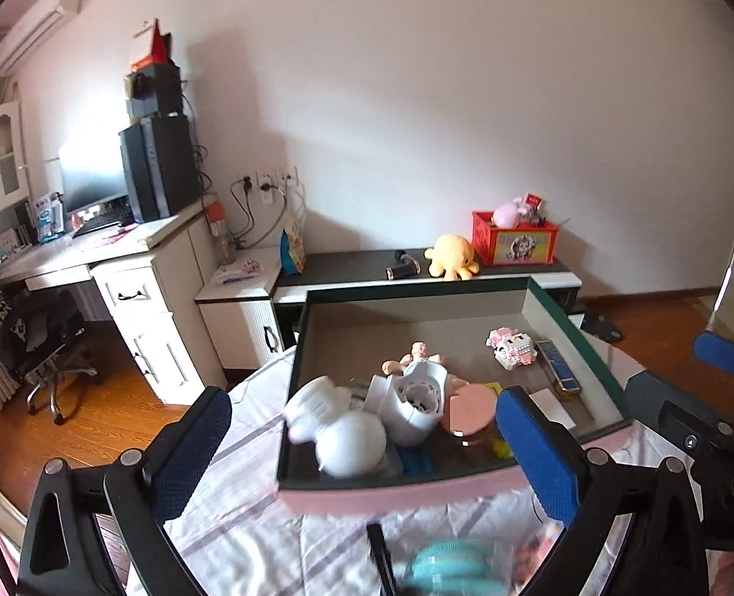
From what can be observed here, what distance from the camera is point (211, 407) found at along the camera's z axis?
0.09 meters

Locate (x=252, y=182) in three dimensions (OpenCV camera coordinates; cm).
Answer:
(-46.4, -46.8, 118.4)

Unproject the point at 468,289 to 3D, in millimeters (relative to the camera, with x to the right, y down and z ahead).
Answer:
(120, -10, 366)

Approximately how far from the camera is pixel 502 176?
1196 millimetres

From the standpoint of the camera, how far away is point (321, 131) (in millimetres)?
1101

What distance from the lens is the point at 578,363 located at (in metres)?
0.26

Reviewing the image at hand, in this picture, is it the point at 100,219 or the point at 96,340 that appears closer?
the point at 100,219

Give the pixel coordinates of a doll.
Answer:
(418,357)

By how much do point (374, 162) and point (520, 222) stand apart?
2.058 feet

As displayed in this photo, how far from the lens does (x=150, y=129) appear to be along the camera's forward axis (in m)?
0.75

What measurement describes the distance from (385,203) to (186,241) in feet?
2.54

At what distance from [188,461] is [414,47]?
1.34m

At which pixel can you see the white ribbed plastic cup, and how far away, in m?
(415, 406), 0.211 m

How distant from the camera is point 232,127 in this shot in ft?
3.49

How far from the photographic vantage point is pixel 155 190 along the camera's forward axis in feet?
2.83

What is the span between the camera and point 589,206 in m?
1.25

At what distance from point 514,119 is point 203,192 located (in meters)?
1.33

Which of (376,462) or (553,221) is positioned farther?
(553,221)

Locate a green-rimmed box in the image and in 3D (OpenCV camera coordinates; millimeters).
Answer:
[395,483], at (17, 111, 169)

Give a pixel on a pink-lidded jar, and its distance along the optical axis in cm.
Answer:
(470, 412), 20.4 cm
